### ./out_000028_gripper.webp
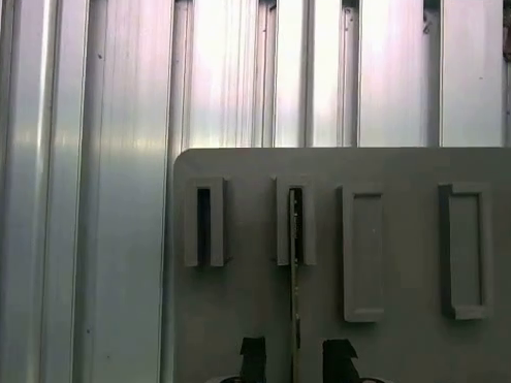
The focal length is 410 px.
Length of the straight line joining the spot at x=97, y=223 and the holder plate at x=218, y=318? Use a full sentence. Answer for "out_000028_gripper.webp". The holder plate at x=218, y=318 lies at a distance from the spot at x=97, y=223 of about 7.1 cm.
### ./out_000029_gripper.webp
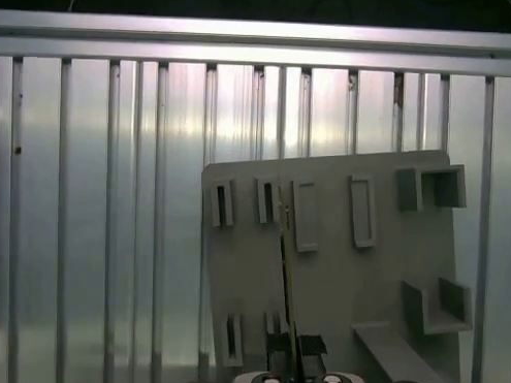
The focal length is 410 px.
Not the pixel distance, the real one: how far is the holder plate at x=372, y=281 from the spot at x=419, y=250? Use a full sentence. The spot at x=419, y=250 lies at a distance from the holder plate at x=372, y=281 of about 4.8 cm.
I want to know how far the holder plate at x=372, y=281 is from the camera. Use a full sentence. The photo places the holder plate at x=372, y=281 at a depth of 33.7 cm.
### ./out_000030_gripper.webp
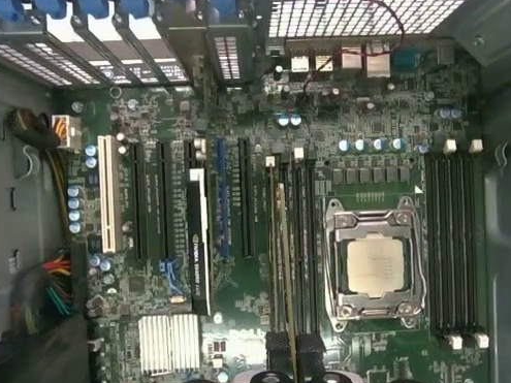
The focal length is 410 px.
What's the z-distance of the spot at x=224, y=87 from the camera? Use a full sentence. The estimated depth of the spot at x=224, y=87 from the camera is 31.6 cm.
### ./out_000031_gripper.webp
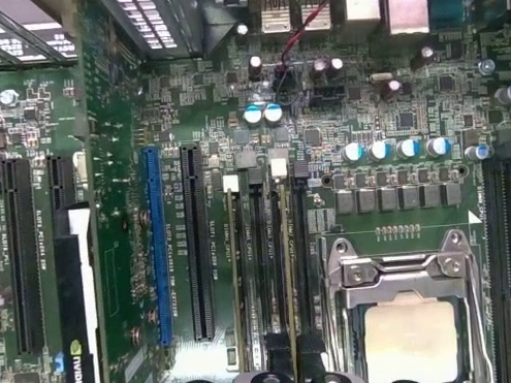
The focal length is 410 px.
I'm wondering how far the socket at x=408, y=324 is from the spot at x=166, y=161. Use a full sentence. distance from the spot at x=166, y=161 to the socket at x=408, y=324 is roughly 13.7 cm
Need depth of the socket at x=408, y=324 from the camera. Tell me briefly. The depth at the socket at x=408, y=324 is 18.9 cm.
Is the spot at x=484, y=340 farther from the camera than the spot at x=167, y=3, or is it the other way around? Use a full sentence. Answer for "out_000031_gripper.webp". Checking the spot at x=484, y=340 against the spot at x=167, y=3, the farther from the camera turns out to be the spot at x=484, y=340.
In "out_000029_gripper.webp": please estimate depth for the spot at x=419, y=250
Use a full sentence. In camera coordinates, the spot at x=419, y=250 has a depth of 33.7 cm.
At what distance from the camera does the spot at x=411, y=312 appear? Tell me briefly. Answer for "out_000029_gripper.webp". The depth at the spot at x=411, y=312 is 32.1 cm.
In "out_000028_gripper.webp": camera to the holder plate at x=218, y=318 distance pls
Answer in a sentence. The camera's distance to the holder plate at x=218, y=318 comes out to 18.0 cm.
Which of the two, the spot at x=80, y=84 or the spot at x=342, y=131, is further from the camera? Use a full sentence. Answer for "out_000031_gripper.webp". Of the spot at x=80, y=84 and the spot at x=342, y=131, the more remote from the camera is the spot at x=342, y=131.
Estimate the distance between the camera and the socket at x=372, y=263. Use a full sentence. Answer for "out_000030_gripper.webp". Looking through the camera, the socket at x=372, y=263 is about 30.8 cm away.
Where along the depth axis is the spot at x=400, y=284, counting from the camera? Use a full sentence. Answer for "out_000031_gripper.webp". Looking through the camera, the spot at x=400, y=284 is about 19.0 cm away.
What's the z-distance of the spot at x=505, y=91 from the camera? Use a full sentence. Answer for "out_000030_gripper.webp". The spot at x=505, y=91 appears at a camera distance of 28.3 cm.
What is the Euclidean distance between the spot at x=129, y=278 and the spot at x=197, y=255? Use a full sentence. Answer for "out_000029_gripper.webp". The vector from the spot at x=129, y=278 to the spot at x=197, y=255 has a length of 6.0 cm.
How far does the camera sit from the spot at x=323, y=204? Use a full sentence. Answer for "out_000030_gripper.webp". The camera sees the spot at x=323, y=204 at a depth of 31.0 cm.
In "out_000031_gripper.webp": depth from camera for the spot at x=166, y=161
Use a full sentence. The estimated depth of the spot at x=166, y=161 from the camera is 19.5 cm.
